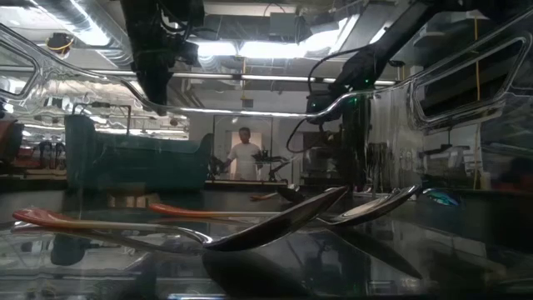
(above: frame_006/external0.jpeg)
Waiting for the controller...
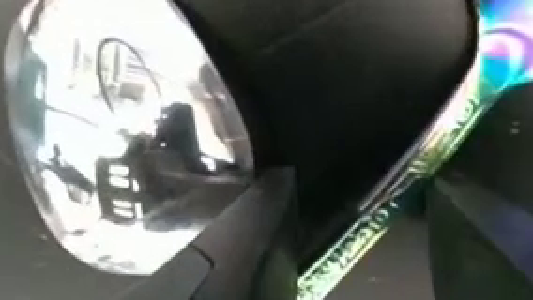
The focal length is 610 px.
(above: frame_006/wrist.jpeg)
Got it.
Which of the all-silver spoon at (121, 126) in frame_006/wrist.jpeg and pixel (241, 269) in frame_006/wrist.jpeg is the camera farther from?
the all-silver spoon at (121, 126) in frame_006/wrist.jpeg
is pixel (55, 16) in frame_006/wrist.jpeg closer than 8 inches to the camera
yep
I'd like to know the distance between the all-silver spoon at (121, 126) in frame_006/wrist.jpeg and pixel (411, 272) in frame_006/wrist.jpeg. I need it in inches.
~2.3 inches
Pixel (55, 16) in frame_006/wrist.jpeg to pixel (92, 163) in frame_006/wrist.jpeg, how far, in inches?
~1.0 inches
